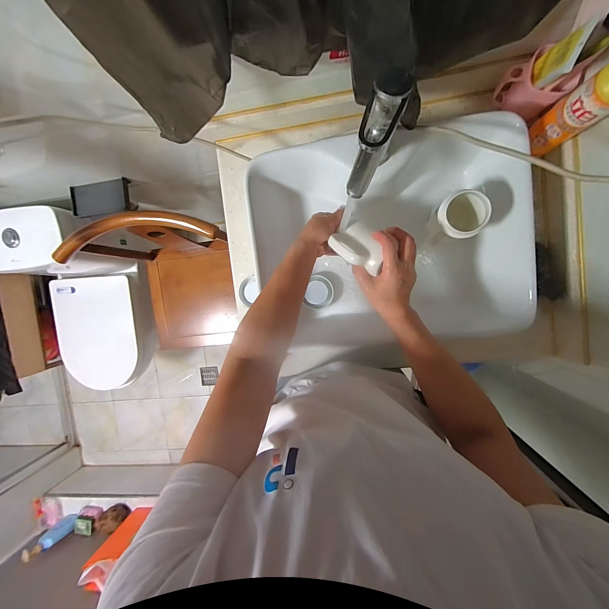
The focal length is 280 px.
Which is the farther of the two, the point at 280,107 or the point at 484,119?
the point at 280,107

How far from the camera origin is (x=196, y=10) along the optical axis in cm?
31.1

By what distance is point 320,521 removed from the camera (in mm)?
199

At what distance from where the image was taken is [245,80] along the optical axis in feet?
1.63

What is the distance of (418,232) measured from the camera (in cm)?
57.0

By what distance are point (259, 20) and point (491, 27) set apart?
0.30 m

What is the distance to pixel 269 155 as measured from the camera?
1.696ft

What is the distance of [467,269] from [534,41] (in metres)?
0.37

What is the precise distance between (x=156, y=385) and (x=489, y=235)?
62.35 inches

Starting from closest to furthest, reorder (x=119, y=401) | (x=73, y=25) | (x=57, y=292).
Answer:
(x=73, y=25)
(x=57, y=292)
(x=119, y=401)

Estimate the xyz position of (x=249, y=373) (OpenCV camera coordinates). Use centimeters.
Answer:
(-7.1, 8.8, 36.0)

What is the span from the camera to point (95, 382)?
1.08 metres

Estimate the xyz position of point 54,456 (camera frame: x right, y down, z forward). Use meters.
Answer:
(-1.249, 0.761, 1.398)

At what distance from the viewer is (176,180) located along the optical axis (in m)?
1.27

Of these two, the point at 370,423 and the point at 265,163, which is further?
the point at 265,163

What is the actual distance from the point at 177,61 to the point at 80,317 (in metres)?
1.07

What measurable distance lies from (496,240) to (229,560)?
23.24 inches

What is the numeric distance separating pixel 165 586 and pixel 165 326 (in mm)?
969

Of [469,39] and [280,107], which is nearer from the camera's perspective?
[469,39]

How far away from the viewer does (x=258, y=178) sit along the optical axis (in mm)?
529

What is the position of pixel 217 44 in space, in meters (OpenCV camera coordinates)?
(-0.110, -0.329, 0.355)

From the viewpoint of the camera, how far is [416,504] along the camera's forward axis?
0.21m

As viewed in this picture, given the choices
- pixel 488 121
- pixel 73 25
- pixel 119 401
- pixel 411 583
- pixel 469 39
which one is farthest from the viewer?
pixel 119 401
